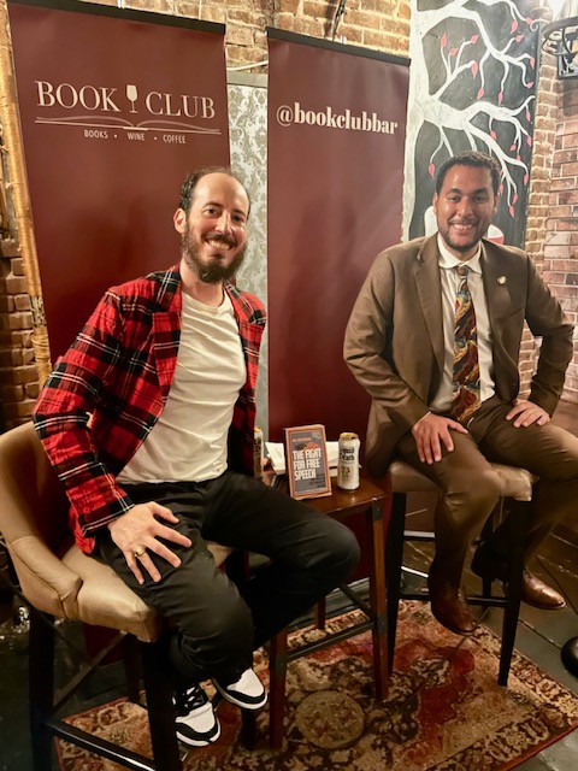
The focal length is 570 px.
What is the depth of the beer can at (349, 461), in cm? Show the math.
Edges: (348, 432), (348, 491)
Real size: about 19.2 cm
Size in pixels = 491 - 432 = 59 px
Distance from the camera = focal length * real size / size in pixels = 570 * 19.2 / 59 = 185.5 cm
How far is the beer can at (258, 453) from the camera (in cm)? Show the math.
Edges: (259, 427), (258, 479)
Real size: about 16.9 cm
Size in pixels = sqrt((259 - 258)^2 + (479 - 427)^2) = 52 px
Distance from the camera = focal length * real size / size in pixels = 570 * 16.9 / 52 = 185.2 cm
